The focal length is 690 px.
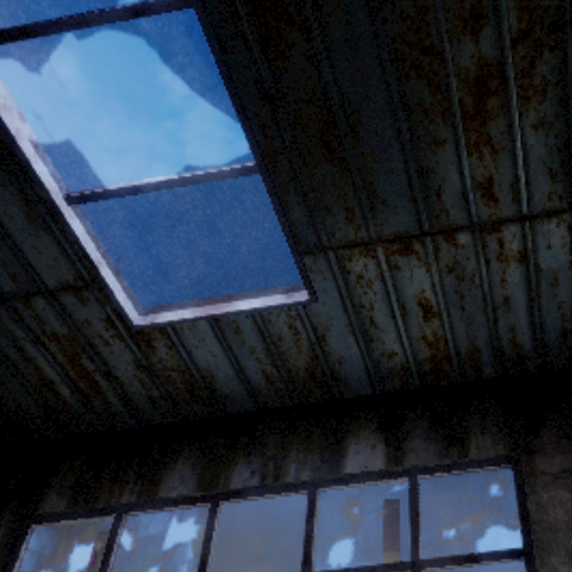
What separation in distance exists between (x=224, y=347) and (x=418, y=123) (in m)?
3.35

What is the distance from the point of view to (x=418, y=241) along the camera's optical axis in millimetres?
6493

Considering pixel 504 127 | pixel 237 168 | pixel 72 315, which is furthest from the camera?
pixel 72 315

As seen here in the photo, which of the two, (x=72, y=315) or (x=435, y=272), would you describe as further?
(x=72, y=315)

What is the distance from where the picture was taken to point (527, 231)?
6216mm

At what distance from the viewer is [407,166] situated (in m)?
6.00

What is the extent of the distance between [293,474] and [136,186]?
11.0 ft

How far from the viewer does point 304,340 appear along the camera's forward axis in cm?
754

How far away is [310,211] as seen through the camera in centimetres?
647

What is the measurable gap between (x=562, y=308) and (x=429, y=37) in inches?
123

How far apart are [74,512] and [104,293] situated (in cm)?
266

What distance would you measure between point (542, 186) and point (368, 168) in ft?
5.15

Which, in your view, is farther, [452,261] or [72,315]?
[72,315]

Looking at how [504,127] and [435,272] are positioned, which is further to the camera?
[435,272]

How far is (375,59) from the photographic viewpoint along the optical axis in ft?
17.9

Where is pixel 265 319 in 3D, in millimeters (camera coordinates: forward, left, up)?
(7416, 155, -356)

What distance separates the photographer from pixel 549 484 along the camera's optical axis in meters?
6.40

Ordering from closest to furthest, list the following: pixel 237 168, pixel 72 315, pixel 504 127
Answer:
pixel 504 127, pixel 237 168, pixel 72 315

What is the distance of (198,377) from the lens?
26.7 feet

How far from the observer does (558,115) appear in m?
5.45

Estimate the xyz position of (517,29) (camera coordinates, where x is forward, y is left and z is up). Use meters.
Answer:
(5.10, -1.78, 1.97)

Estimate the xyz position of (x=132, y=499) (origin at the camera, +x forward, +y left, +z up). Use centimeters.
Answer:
(810, 161, -238)

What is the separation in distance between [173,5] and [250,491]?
15.9 ft
